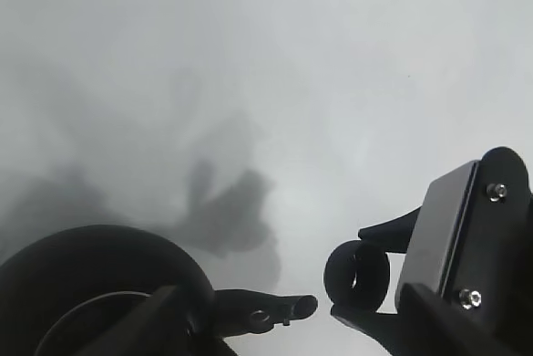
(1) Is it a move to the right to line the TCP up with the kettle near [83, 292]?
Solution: no
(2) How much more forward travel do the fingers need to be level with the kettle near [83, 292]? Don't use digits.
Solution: nine centimetres
